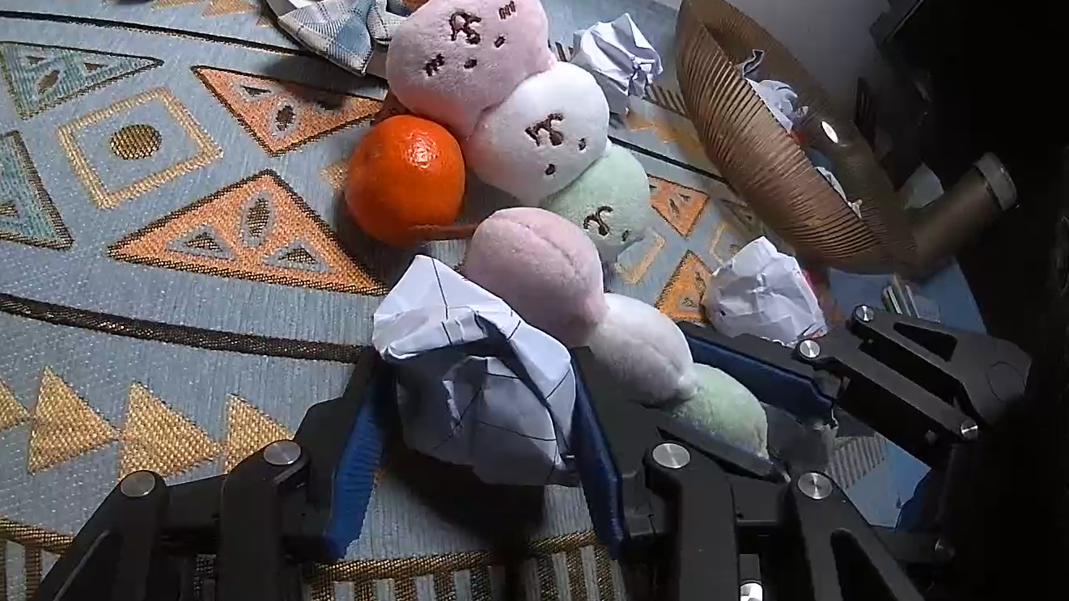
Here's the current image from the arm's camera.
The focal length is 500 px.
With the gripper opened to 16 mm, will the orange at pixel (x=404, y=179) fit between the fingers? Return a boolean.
False
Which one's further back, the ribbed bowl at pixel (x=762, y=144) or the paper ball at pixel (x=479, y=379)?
That would be the ribbed bowl.
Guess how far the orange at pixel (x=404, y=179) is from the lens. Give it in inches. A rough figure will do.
Approximately 5 in.
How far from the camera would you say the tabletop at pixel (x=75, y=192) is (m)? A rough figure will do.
The tabletop at pixel (x=75, y=192) sits about 0.12 m away.
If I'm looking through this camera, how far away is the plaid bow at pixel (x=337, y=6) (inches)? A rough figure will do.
The camera is 7 in from the plaid bow at pixel (x=337, y=6).
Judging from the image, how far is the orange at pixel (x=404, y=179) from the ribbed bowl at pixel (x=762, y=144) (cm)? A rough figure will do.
Just about 20 cm.
